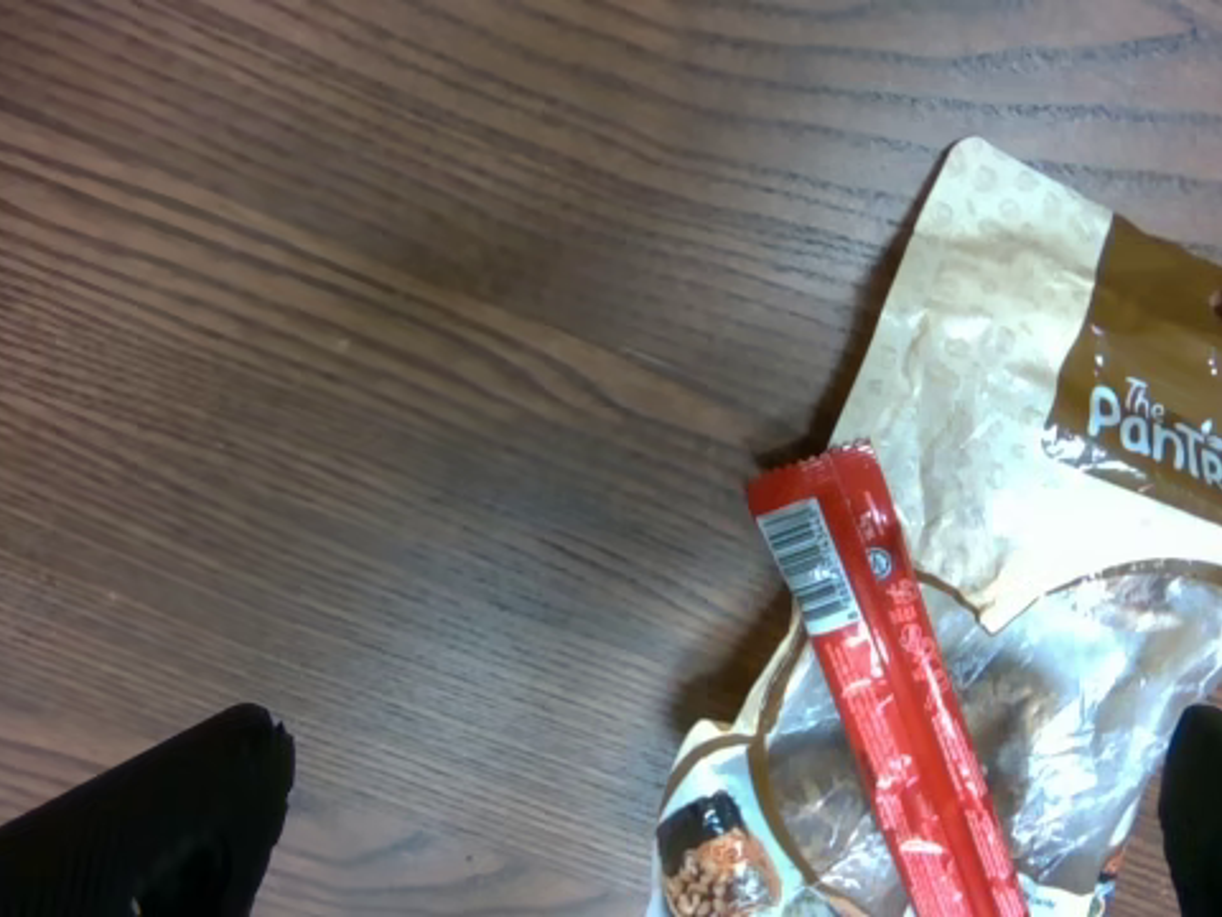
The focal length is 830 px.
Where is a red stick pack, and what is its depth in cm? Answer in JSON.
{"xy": [823, 510], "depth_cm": 20.2}
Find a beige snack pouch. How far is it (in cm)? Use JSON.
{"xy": [1162, 447], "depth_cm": 19.2}
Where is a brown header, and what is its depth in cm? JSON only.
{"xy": [1197, 373], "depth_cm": 19.3}
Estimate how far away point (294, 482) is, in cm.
22.0
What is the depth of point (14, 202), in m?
0.199
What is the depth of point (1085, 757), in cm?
20.7
